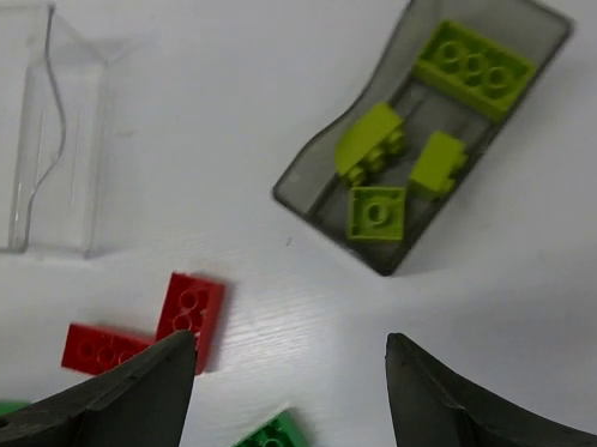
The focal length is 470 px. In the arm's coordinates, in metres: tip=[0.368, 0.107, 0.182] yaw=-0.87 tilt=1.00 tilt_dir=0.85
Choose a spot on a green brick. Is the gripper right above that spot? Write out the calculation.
Green brick: pixel (465, 65)
Spot straight below the gripper: (356, 340)
Gap right in the picture ≈ 0.071 m
Gap up in the picture ≈ 0.165 m
Picture right, in the arm's axes = (cos(yaw), sin(yaw)) = (cos(-0.87), sin(-0.87)) = (0.645, -0.764)
Picture up, in the arm's axes = (-sin(yaw), cos(yaw)) = (0.764, 0.645)
Move = gap right × picture right + gap up × picture up = 0.071 × (0.645, -0.764) + 0.165 × (0.764, 0.645) = (0.172, 0.052) m
Goal = tip + move = (0.368, 0.107) + (0.172, 0.052) = (0.540, 0.159) m
Length of the move = √(0.172² + 0.052²) = 0.180 m
Lined up (within 0.02 m)? 0.180 ≥ 0.02, so no
